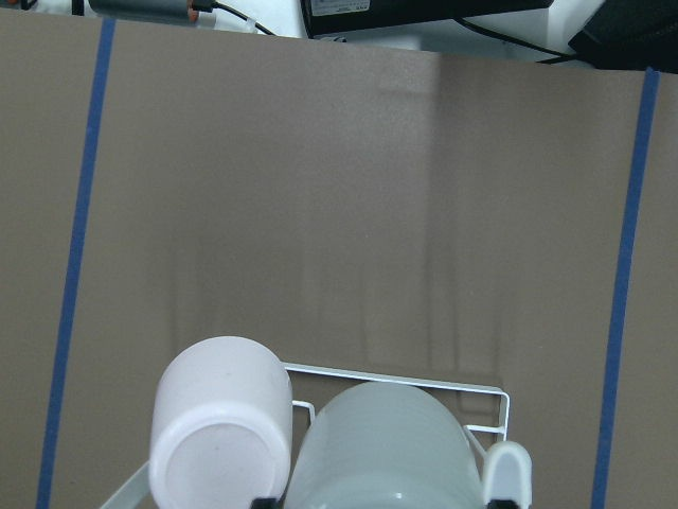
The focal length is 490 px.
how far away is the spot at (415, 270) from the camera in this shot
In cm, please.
about 35.6 cm
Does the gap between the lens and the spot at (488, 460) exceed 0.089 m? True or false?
true
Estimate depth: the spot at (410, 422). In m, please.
about 0.165 m
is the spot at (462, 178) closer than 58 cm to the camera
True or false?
true
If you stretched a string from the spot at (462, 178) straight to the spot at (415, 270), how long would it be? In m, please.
about 0.075 m
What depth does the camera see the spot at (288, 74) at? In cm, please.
about 36.1 cm
